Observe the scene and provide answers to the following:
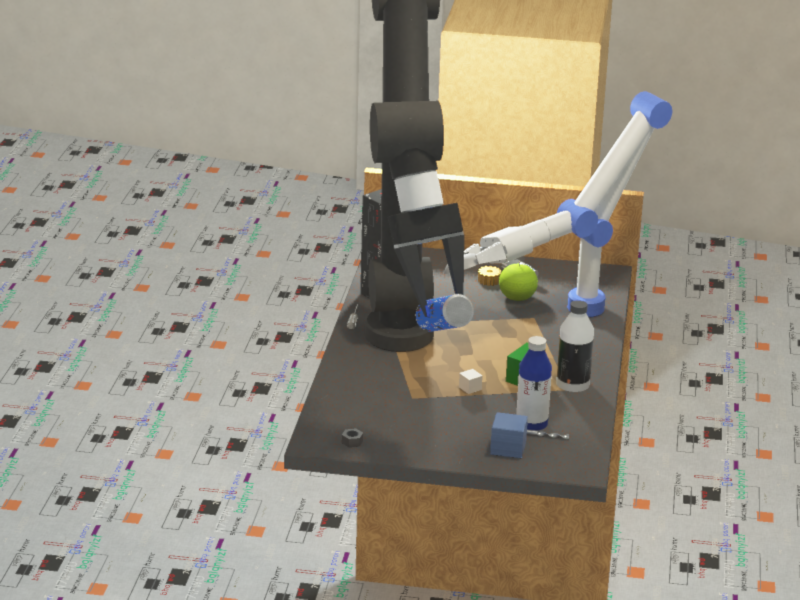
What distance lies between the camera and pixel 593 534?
14.505 feet

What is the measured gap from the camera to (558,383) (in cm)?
365.8

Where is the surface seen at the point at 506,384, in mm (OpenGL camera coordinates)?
(192, -152, -3663)

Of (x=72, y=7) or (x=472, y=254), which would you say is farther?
(x=72, y=7)

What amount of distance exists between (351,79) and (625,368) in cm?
245.1

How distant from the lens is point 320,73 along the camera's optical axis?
6471 mm

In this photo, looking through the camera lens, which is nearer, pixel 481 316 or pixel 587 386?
pixel 587 386

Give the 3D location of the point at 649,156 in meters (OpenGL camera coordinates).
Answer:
(0.766, 0.441, -6.248)

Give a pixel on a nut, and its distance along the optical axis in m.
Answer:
(352, 437), 3.447 m

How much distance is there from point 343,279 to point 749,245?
4.173 feet

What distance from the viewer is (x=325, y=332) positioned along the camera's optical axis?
18.482 feet

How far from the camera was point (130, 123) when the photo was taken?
6.765m

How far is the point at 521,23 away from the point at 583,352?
4.550ft

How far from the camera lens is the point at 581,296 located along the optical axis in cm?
390.6

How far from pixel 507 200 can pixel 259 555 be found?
1.095 meters

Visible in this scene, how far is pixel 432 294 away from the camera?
3.731m

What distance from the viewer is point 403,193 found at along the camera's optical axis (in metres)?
3.289

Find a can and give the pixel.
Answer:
[446,313]

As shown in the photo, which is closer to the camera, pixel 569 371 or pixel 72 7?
pixel 569 371
